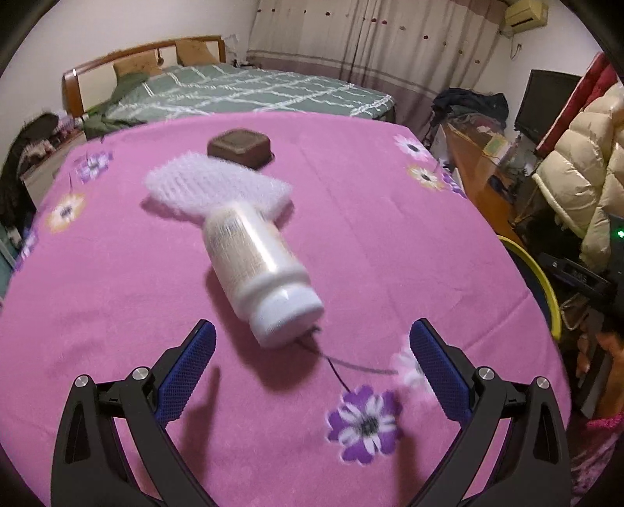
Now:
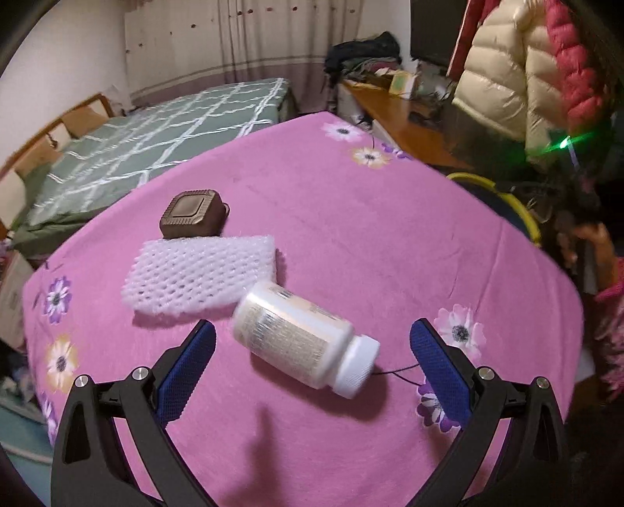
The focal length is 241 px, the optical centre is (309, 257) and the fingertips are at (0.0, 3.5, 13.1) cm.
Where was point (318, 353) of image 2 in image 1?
[252, 270]
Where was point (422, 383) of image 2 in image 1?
[352, 390]
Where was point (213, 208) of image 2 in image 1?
[259, 149]
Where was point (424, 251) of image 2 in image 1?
[428, 267]
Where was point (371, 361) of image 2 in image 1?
[295, 311]
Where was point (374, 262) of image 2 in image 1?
[371, 249]
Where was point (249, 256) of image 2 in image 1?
[260, 188]
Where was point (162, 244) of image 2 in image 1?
[201, 157]
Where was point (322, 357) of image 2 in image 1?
[254, 277]
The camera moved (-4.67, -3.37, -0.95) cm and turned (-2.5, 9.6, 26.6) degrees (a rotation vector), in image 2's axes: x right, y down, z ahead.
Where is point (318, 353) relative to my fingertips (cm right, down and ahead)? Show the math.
Match in image 1: (252, 270)
Lens distortion: small
Without the rotation = (252, 270) rotated by (2.5, -9.6, -26.6) degrees = (219, 295)
Parallax in x = 219 - 318 = -99 px
Pixels from centre = 219 - 309 = -90 px
Depth = (focal length × move right - pixels from centre × move ahead) / parallax = (241 × (-4.67) - (-90) × (-0.95)) / (-99) = (-1125.47 - 85.5) / (-99) = -1210.97 / (-99) = 12.2 cm
Right of the camera ≈ 0.5 cm
Down from the camera ≈ 5.2 cm
Offset = (right, down, depth) - fingertips = (0.5, 5.2, 12.2) - (0.0, 3.5, 13.1) = (0.5, 1.7, -0.9) cm
If I closed now, would that point be between the fingertips? maybe
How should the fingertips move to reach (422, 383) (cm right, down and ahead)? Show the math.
Match in image 1: (352, 390)
Lens distortion: too large to triangulate
Estimated depth ≈ 14.4 cm
Right of the camera ≈ 8.3 cm
Down from the camera ≈ 9.3 cm
Offset = (right, down, depth) - fingertips = (8.3, 9.3, 14.4) - (0.0, 3.5, 13.1) = (8.3, 5.8, 1.3) cm
If I closed now, would that point be between the fingertips? no
